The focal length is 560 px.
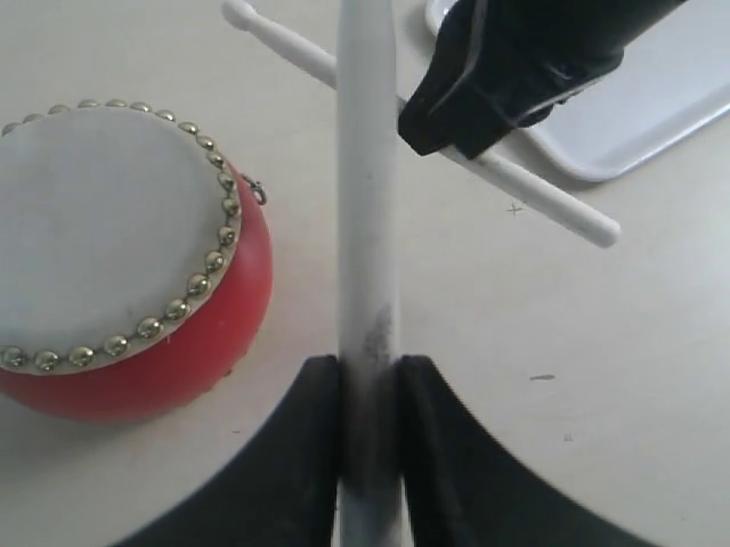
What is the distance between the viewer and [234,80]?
0.395 meters

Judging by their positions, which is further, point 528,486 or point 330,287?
point 330,287

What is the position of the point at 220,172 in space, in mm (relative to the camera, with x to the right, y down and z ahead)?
(-61, -32, 239)

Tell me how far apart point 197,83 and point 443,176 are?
0.182m

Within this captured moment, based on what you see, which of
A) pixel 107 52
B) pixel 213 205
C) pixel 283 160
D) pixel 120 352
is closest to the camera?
pixel 120 352

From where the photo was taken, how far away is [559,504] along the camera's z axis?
6.7 centimetres

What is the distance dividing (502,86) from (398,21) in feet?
0.948

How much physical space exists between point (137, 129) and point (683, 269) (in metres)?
0.313

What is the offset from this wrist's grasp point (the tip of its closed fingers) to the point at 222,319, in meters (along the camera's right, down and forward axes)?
(-0.060, -0.002, 0.113)

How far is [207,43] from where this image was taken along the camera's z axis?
41.0 centimetres

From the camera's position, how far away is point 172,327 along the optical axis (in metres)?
0.212

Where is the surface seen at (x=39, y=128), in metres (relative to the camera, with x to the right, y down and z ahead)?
(-0.137, -0.051, 0.240)

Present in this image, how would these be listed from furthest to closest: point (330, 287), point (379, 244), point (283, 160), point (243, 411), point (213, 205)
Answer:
point (283, 160) → point (330, 287) → point (243, 411) → point (213, 205) → point (379, 244)

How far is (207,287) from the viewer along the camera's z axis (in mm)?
218

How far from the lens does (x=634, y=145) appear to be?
383mm

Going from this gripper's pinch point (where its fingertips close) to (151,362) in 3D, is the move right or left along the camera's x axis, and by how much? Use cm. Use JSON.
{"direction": "left", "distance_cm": 8.3}

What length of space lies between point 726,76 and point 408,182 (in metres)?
0.257

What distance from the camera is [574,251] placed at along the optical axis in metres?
0.344

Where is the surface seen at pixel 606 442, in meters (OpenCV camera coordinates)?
(0.126, 0.101, 0.293)

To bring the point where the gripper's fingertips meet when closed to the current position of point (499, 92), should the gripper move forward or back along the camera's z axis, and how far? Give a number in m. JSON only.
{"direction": "forward", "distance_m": 0.050}

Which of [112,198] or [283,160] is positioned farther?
[283,160]

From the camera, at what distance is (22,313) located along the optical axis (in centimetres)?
20.2

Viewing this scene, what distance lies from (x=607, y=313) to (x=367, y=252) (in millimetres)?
258

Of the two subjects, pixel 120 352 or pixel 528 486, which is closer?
pixel 528 486

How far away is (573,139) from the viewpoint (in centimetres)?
38.3

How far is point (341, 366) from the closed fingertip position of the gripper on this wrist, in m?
0.014

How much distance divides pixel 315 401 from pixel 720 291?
12.85 inches
